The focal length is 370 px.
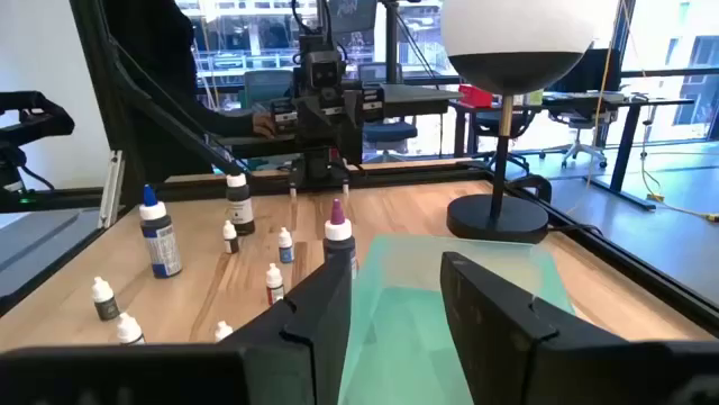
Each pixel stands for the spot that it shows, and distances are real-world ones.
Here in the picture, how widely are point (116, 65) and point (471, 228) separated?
66.2 centimetres

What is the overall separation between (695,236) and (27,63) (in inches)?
185.90

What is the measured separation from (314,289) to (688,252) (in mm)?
2691

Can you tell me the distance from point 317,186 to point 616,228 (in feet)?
7.680

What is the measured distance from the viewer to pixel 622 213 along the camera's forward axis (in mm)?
2565

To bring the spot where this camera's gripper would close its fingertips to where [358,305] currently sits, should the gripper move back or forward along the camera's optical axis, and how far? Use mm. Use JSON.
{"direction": "forward", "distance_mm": 281}

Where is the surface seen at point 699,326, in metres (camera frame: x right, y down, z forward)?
(0.333, 0.122, 0.361)

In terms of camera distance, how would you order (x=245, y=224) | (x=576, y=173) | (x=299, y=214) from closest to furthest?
(x=245, y=224)
(x=299, y=214)
(x=576, y=173)

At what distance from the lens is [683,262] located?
6.372ft

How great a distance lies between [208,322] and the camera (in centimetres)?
38.7

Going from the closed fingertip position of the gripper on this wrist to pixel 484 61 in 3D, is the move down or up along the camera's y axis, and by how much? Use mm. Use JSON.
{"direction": "up", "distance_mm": 195}

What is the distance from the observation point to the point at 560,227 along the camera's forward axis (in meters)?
0.534

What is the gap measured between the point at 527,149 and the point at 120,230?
3.710m

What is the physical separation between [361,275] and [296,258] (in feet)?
0.513

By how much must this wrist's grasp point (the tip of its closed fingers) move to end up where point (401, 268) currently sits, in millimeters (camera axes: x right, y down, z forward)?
(33, 57, 322)

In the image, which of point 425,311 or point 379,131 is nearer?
point 425,311

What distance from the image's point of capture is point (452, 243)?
0.401 m

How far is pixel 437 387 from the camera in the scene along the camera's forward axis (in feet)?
1.003

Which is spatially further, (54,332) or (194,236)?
(194,236)

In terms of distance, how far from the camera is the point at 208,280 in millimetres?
463

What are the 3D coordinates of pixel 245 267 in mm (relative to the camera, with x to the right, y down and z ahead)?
(-161, 85, 490)

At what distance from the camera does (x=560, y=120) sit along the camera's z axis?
10.972 feet

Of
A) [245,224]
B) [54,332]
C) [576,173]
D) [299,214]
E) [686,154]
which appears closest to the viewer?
[54,332]

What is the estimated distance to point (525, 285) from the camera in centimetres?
37.3

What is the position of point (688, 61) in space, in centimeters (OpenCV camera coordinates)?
(315.6, -139.4, 354.1)

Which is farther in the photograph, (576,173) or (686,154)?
(686,154)

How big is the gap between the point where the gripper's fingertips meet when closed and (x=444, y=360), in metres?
0.263
